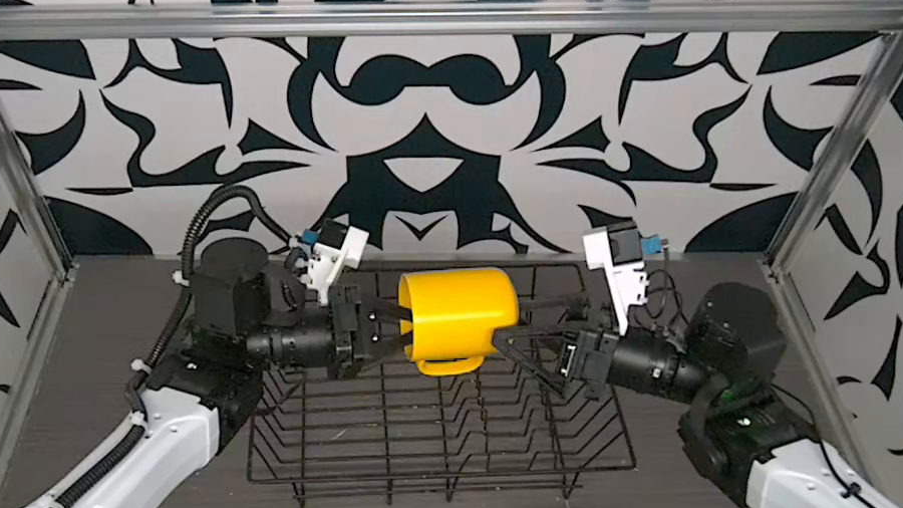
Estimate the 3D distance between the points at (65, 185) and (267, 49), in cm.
39.2
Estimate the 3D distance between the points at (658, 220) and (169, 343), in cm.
86.4
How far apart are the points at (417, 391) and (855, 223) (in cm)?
68.2
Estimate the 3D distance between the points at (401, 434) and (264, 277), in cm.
44.1
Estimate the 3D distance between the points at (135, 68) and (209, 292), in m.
0.553
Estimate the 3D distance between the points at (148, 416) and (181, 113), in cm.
63.7
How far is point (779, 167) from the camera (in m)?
1.151
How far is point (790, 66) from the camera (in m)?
1.014
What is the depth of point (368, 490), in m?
0.969
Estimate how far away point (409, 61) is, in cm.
102.1
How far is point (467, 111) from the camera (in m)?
1.079
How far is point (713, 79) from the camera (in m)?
1.042
